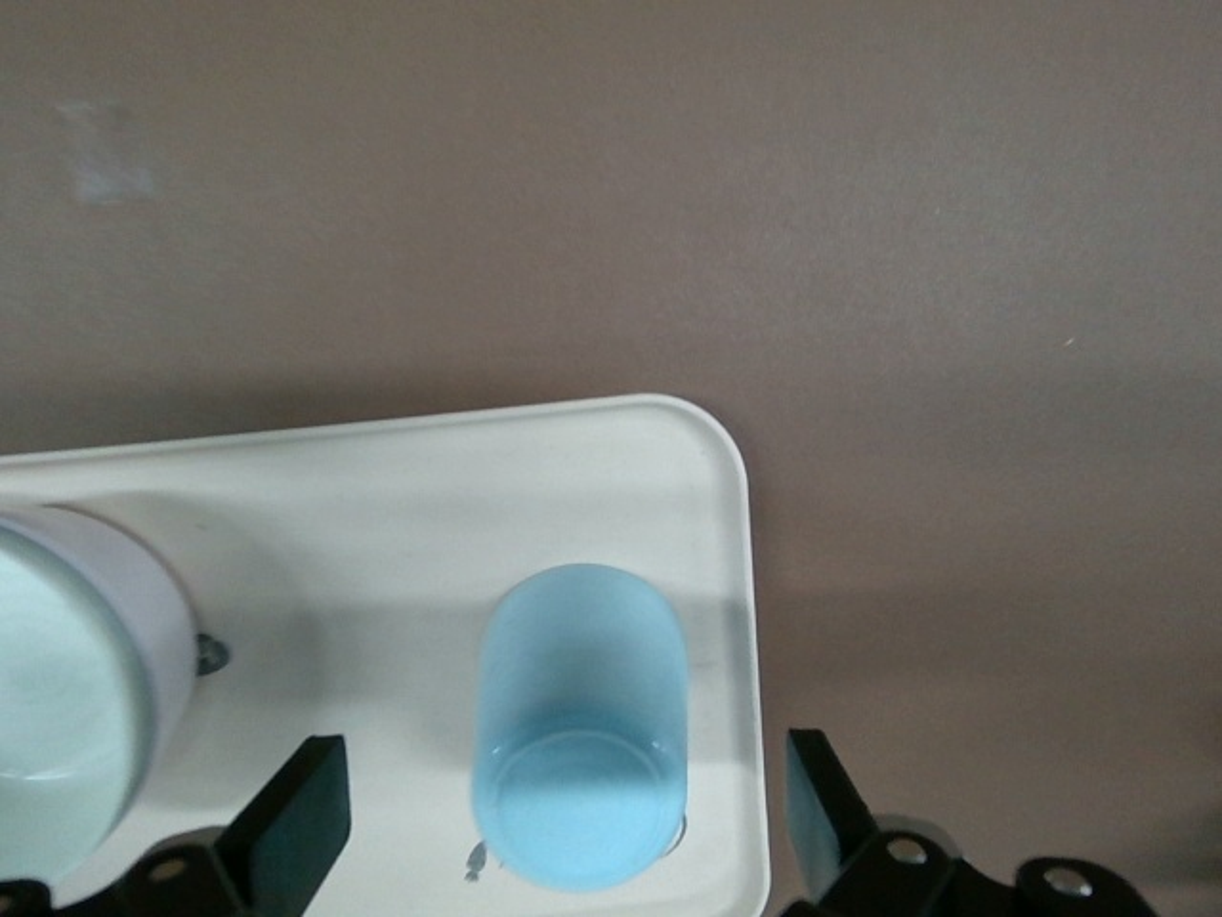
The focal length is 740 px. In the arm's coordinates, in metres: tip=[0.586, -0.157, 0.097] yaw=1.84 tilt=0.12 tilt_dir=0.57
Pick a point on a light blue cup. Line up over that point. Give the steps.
Light blue cup: pixel (579, 784)
Going straight down, the gripper lands at: (573, 671)
Offset right in the image ≈ 0.001 m
Offset up in the image ≈ -0.018 m
Image right, in the arm's axes = (cos(yaw), sin(yaw)) = (cos(1.84), sin(1.84)) = (-0.266, 0.964)
Image up, in the arm's axes = (-sin(yaw), cos(yaw)) = (-0.964, -0.266)
Move = offset right · image right + offset up · image up = 0.001 · (-0.266, 0.964) + (-0.018) · (-0.964, -0.266) = (0.017, 0.006) m
New position = tip + move = (0.586, -0.157) + (0.017, 0.006) = (0.603, -0.151) m
Distance to move = √(0.017² + 0.006²) = 0.018 m
Lined up to begin with (within 0.02 m)? 0.018 < 0.02, so yes
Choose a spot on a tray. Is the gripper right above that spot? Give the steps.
Tray: pixel (350, 554)
Going straight down, the gripper lands at: (573, 671)
Offset right in the image ≈ -0.078 m
Offset up in the image ≈ 0.014 m
Image right, in the arm's axes = (cos(yaw), sin(yaw)) = (cos(1.84), sin(1.84)) = (-0.266, 0.964)
Image up, in the arm's axes = (-sin(yaw), cos(yaw)) = (-0.964, -0.266)
Move = offset right · image right + offset up · image up = -0.078 · (-0.266, 0.964) + 0.014 · (-0.964, -0.266) = (0.007, -0.079) m
New position = tip + move = (0.586, -0.157) + (0.007, -0.079) = (0.593, -0.236) m
Distance to move = √(0.007² + (-0.079)²) = 0.079 m
Lined up (within 0.02 m)? 0.079 ≥ 0.02, so no
